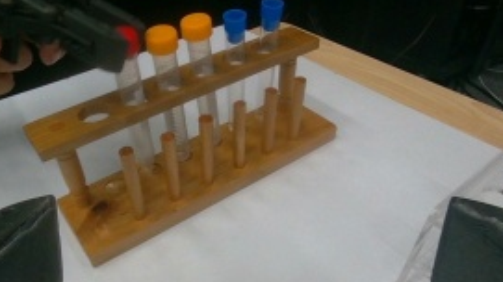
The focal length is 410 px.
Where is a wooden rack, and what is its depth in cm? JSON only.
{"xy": [119, 208], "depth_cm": 30.0}
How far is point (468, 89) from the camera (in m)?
1.563
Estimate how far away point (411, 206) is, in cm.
30.6
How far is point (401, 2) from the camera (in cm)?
133.7
